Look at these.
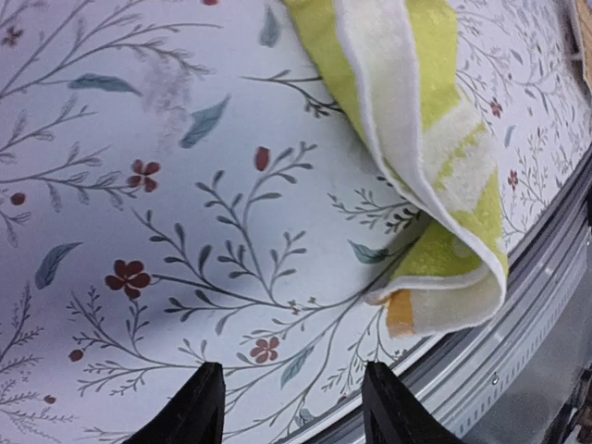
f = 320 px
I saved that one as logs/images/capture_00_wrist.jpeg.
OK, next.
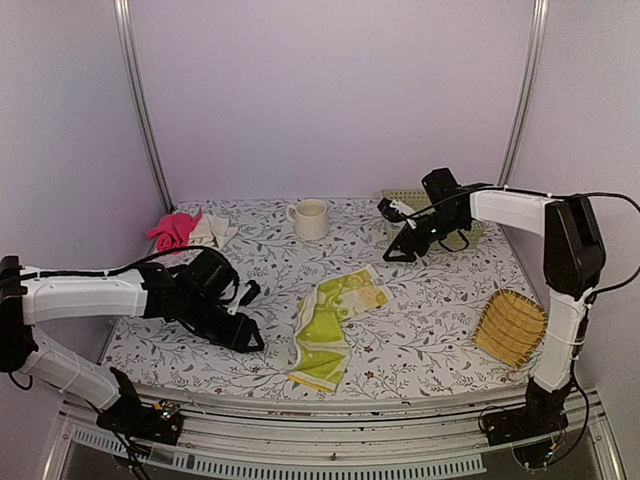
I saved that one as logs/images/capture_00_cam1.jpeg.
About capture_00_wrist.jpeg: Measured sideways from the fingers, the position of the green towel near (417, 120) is two inches to the right.
